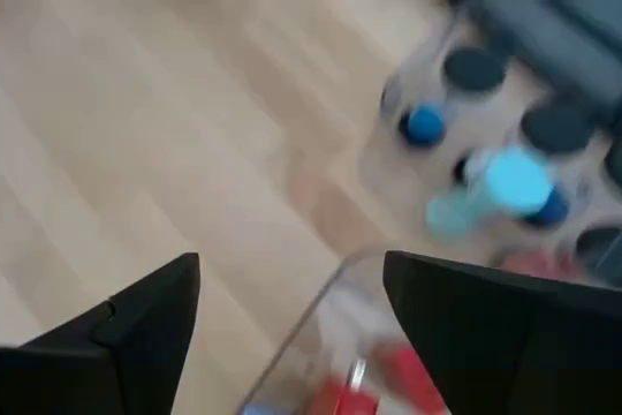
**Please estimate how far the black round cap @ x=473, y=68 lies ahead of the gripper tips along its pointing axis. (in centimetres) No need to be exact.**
The black round cap @ x=473, y=68 is 20 cm ahead.

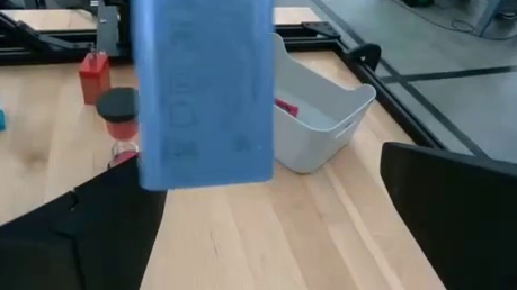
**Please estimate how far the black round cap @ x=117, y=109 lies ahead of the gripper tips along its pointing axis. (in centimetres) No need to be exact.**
The black round cap @ x=117, y=109 is 23 cm ahead.

